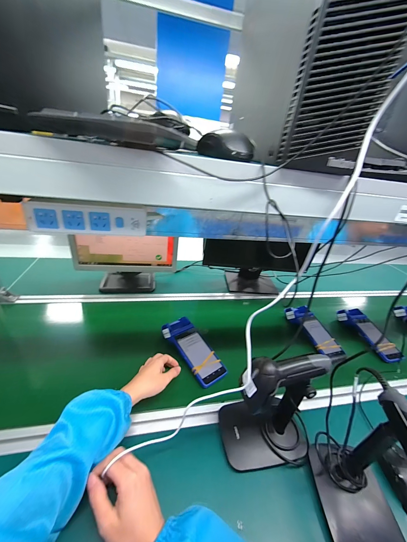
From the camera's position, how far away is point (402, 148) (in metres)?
0.440

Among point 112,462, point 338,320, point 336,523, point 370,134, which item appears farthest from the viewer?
point 338,320

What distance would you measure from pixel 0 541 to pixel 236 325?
32.81 inches

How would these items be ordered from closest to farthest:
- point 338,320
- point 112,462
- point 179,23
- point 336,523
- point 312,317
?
point 112,462
point 336,523
point 312,317
point 338,320
point 179,23

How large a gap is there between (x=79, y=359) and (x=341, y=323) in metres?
1.103

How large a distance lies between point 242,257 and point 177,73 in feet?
3.903

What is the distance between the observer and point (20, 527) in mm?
266

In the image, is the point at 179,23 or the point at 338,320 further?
the point at 179,23

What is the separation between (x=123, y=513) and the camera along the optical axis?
30.7cm

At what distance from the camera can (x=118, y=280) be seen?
3.003 ft

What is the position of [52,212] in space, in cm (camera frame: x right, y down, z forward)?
(-25.6, -10.0, 37.9)

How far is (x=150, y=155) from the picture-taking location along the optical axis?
250 millimetres

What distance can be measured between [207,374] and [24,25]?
66.8cm

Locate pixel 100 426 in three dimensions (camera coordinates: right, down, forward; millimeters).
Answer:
(-168, 254, 365)

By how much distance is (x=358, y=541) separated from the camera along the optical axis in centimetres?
34.7

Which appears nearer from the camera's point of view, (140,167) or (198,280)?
(140,167)

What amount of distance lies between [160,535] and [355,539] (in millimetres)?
305

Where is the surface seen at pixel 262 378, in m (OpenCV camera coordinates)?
(0.092, 0.169, 0.349)

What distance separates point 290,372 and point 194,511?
0.255 m

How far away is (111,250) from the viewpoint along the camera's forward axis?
0.823 m

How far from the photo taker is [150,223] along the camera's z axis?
0.444 meters

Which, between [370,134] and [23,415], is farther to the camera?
[23,415]

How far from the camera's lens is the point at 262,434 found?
1.505 feet
